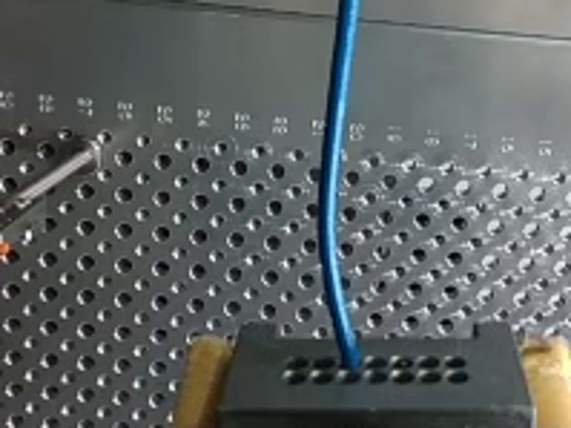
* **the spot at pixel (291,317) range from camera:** 483 mm
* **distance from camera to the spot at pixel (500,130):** 444 mm
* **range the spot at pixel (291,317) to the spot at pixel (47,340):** 137 mm
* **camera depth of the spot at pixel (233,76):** 448 mm
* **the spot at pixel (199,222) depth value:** 471 mm
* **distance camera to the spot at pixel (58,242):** 481 mm
